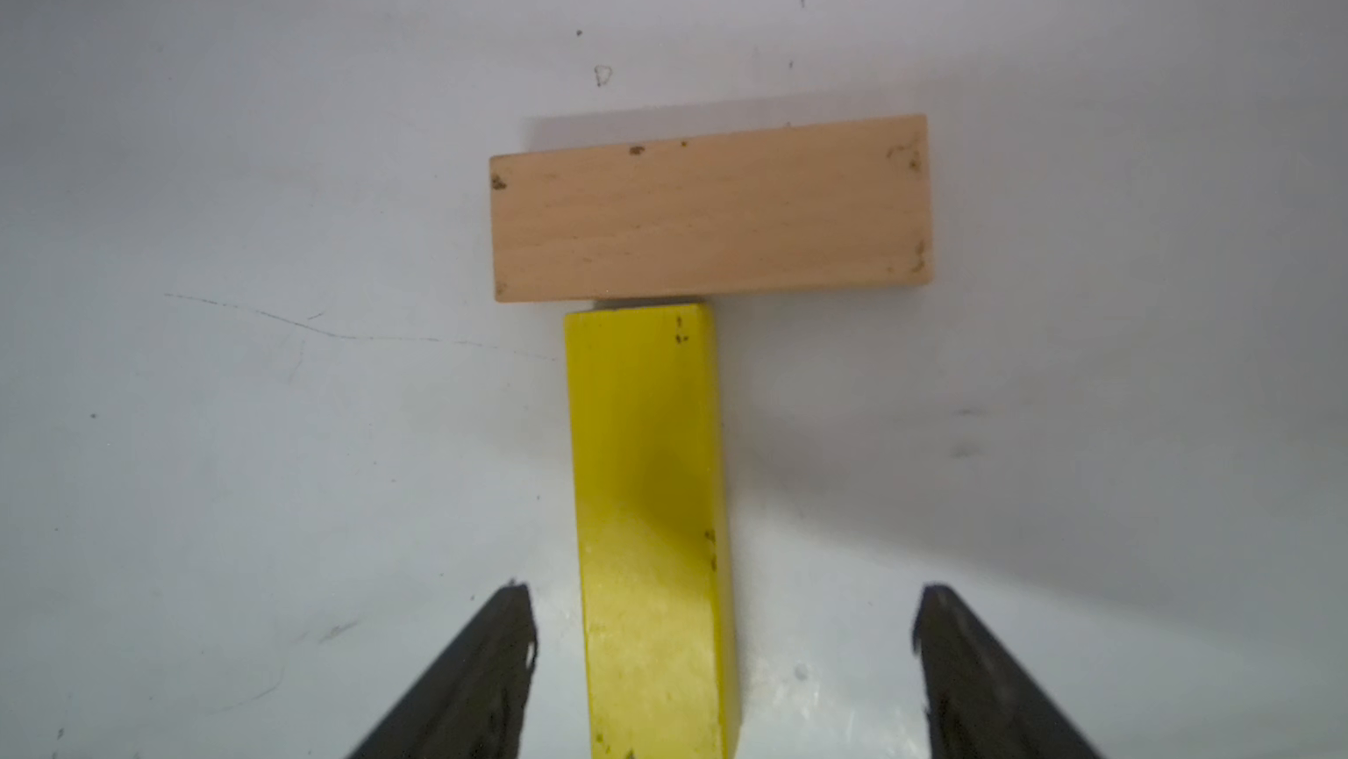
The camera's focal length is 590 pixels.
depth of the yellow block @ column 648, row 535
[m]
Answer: 0.120
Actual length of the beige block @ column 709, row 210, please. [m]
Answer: 0.088
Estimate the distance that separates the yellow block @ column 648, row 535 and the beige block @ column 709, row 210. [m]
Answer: 0.063
